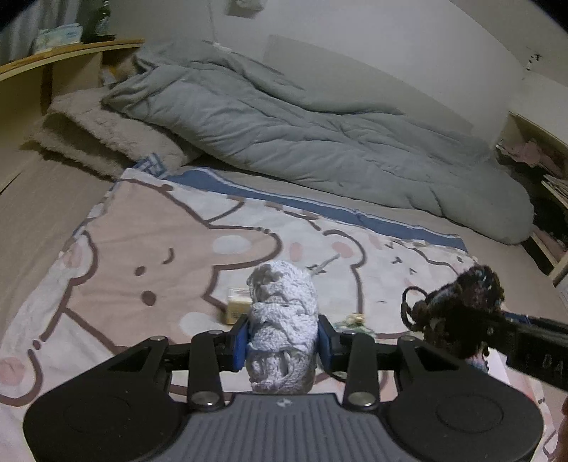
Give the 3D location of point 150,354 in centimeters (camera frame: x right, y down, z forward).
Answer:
(-4.7, 3.3, 8.1)

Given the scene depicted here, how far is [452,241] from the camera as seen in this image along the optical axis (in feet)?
2.341

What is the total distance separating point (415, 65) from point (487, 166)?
0.609m

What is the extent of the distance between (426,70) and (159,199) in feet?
4.303

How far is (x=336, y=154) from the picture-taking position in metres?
0.714

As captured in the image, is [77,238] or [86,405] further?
[77,238]

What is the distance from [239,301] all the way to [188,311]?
8.2 cm

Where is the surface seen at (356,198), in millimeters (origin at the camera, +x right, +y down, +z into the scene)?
(213, -181, 746)

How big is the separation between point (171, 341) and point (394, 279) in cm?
42.9

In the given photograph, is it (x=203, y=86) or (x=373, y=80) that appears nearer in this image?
(x=203, y=86)

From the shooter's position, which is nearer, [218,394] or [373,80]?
[218,394]

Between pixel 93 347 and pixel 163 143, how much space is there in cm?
49.8

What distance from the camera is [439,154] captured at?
0.933m

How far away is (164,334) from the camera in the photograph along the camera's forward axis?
1.014ft

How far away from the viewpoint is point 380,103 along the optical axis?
3.052ft

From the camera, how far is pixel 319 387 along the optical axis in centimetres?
30.7

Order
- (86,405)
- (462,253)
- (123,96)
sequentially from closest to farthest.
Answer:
(86,405), (123,96), (462,253)

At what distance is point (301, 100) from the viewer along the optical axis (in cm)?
83.7

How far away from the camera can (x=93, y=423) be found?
41mm

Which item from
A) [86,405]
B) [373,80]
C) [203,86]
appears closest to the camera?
[86,405]

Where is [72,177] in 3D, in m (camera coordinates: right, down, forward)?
(-0.503, -0.195, 0.460)

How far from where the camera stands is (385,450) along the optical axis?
42 mm

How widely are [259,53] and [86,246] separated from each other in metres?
1.034
